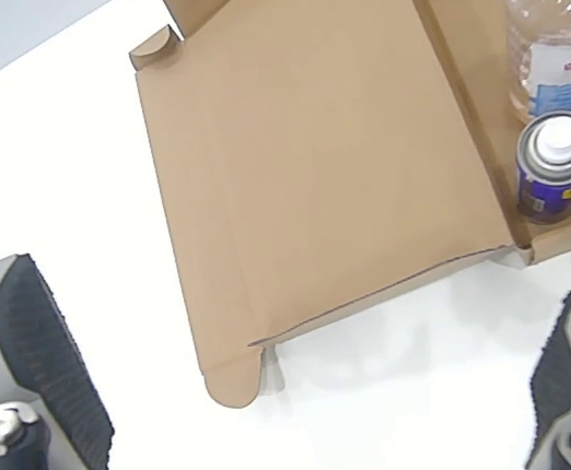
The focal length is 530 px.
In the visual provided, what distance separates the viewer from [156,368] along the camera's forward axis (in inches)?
18.40

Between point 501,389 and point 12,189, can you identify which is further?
point 12,189

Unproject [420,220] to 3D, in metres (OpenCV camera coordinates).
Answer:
(0.090, -0.010, 0.347)

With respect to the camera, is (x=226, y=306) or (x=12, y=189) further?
(x=12, y=189)

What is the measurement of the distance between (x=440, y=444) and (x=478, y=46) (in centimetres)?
30.8

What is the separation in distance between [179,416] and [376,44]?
341 mm

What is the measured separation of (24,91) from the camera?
1.998ft

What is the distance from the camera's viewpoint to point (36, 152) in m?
0.582

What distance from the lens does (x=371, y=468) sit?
1.235ft

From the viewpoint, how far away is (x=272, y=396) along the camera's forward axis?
41.9 centimetres

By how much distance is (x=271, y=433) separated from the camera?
1.356ft

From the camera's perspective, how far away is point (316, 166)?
0.406 metres

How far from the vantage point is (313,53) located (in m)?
0.421

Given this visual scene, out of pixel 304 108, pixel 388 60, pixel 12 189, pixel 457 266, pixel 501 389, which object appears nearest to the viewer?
pixel 457 266

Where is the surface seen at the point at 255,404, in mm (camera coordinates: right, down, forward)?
(-25, 140, 424)

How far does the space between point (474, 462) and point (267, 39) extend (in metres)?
0.371

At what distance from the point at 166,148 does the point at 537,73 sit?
12.95 inches

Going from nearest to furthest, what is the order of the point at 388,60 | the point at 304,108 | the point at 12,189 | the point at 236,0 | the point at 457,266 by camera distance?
the point at 457,266 < the point at 388,60 < the point at 304,108 < the point at 236,0 < the point at 12,189

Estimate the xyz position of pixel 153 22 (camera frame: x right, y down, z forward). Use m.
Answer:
(-0.133, -0.214, 0.554)

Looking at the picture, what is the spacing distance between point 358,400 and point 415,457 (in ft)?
0.194

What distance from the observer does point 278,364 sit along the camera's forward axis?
0.424m

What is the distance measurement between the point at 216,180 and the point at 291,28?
0.459ft

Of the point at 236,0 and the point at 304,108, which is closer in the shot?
the point at 304,108
